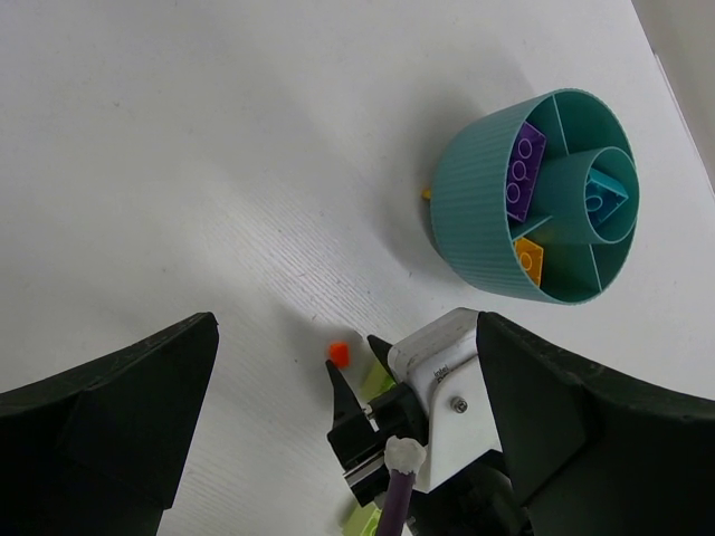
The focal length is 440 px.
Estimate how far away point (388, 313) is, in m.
0.34
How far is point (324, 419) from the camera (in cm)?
32.0
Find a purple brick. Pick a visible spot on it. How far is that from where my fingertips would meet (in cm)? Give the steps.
Where the fingertips would meet: pixel (343, 322), depth ≈ 14.9 cm
Purple brick: pixel (530, 145), depth ≈ 29.4 cm
Ahead = object depth − fingertip depth = 29.4 − 14.9 = 14.5 cm
Right of the fingertips ≈ 12.0 cm
Down from the fingertips ≈ -10.3 cm
Total distance = √(ahead² + right² + down²) = √(14.5² + 12.0² + (-10.3)²) = 21.5 cm
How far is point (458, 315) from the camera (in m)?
0.17
